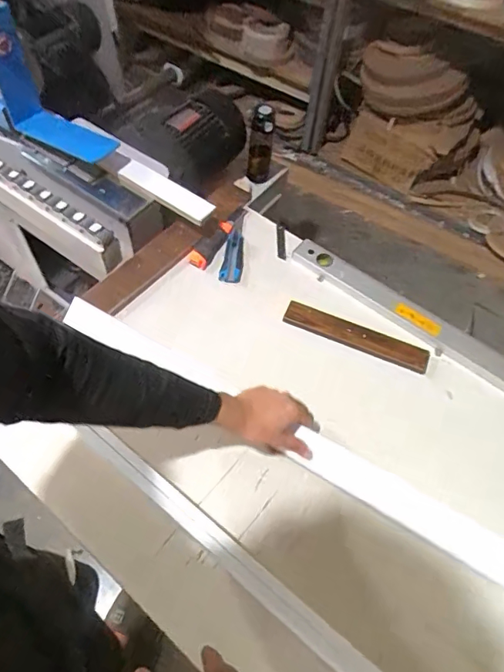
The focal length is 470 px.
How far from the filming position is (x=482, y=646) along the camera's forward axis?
2.124ft

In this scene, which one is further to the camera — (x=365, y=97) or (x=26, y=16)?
(x=365, y=97)

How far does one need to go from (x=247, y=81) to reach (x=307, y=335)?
208.5 cm

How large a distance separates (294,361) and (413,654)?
1.551 ft

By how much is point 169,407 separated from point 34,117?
76.8cm

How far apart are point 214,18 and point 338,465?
236.9 cm

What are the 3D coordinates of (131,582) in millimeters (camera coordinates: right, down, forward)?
(-171, 350, 661)

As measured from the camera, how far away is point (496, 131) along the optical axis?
2.344 m

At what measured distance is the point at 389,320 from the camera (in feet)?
2.966

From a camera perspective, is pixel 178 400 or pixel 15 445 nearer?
pixel 178 400

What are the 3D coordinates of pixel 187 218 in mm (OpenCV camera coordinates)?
(-132, -238, 956)

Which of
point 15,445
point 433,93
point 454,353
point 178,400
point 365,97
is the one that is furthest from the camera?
point 365,97

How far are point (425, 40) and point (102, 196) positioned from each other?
192.1 centimetres

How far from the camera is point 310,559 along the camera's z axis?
0.716 m

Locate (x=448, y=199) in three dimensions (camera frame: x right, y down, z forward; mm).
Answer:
(897, -621, 2216)

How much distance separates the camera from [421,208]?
7.583 feet

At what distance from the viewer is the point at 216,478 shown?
0.739 meters

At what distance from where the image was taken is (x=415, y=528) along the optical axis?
68.5 centimetres

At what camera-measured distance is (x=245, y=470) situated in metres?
0.744

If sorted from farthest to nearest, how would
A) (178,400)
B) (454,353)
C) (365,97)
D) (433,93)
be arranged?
(365,97) > (433,93) > (454,353) > (178,400)

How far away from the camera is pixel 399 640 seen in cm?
66.0

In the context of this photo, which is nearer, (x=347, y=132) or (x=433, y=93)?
(x=433, y=93)

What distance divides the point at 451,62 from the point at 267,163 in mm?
1295
